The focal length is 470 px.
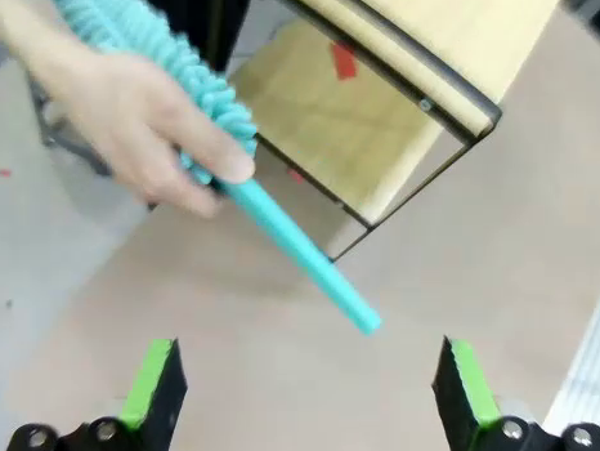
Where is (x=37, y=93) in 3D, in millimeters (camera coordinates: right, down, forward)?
(-753, -373, 1159)

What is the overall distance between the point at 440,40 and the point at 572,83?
70.1 cm

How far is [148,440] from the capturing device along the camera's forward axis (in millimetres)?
100

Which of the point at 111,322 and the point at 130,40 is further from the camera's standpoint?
the point at 111,322

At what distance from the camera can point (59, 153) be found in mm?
1437

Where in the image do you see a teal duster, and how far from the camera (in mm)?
[143, 25], 289 mm

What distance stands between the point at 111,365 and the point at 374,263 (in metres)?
0.343

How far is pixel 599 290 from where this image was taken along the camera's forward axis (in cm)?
65.6

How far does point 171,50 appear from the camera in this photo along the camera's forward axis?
0.282m

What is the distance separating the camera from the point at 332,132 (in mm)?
445

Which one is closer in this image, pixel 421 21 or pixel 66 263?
pixel 421 21

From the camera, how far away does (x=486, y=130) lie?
0.854 ft

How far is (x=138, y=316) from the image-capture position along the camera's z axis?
509mm

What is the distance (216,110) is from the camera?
273 millimetres

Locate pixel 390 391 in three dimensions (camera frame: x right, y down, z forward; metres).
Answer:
(0.111, 0.203, 0.543)

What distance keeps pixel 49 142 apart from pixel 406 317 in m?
1.333

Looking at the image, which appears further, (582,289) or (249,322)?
(582,289)

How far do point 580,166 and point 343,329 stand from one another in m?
0.526
